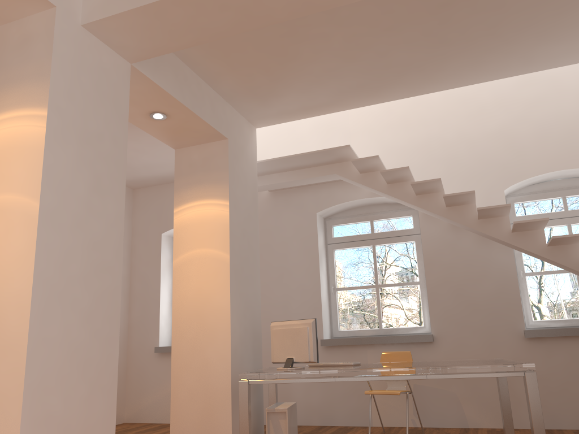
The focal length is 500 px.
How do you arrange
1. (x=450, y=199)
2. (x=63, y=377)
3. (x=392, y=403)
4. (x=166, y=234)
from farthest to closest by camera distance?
(x=166, y=234) → (x=392, y=403) → (x=450, y=199) → (x=63, y=377)

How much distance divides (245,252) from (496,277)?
9.39 feet

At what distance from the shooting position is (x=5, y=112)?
2.99 meters

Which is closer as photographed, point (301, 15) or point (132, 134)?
point (301, 15)

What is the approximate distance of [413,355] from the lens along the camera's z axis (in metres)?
5.80

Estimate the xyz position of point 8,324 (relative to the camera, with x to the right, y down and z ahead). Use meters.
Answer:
(-1.46, 0.56, 2.62)

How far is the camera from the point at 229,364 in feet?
14.8

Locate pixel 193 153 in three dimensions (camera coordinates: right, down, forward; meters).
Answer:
(-0.99, -0.66, 5.17)

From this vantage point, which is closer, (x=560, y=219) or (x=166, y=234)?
(x=560, y=219)

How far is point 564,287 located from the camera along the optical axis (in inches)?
286

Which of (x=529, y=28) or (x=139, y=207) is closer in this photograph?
(x=529, y=28)

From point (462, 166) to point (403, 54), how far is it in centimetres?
214

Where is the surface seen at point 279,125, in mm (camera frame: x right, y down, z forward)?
(-148, -1295, 7109)

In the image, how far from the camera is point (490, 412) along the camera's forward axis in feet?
17.7

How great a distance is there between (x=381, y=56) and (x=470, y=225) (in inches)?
79.9

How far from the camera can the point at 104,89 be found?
11.0ft

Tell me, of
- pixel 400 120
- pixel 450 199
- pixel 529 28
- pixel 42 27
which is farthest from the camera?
pixel 400 120

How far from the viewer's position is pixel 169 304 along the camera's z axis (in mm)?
7395

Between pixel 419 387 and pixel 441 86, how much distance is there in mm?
3318

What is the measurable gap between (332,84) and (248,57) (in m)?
0.93

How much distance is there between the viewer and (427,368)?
378 centimetres

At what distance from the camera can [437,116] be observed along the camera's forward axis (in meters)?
6.32

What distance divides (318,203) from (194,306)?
8.14 ft
